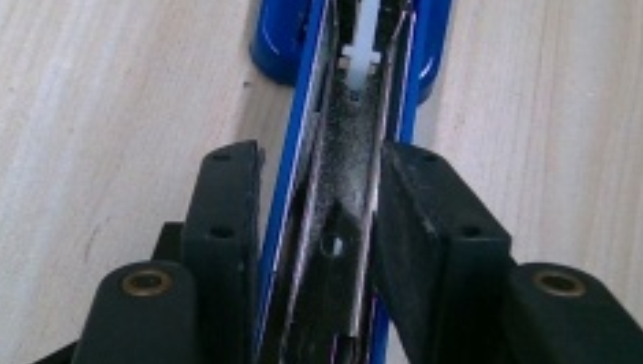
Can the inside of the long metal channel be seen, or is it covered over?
The channel is uncovered, so its inside can be seen.
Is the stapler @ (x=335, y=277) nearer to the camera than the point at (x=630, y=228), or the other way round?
the stapler @ (x=335, y=277)
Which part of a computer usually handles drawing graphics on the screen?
The graphics processor (GPU)
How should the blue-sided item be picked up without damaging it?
Grip it gently across its two long sides and lift it slowly and level.
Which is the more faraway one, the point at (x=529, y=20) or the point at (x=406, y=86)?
the point at (x=529, y=20)
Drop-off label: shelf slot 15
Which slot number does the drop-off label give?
The label gives slot 15.
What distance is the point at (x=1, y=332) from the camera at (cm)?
12.5 cm
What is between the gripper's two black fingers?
A blue stapler
